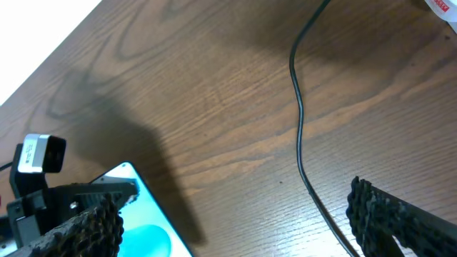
* **the phone offset from fingertips along pointing direction:** 4.6 inches
* **alignment offset from the tool axis to the phone:** left: 3.4 inches, down: 6.2 inches
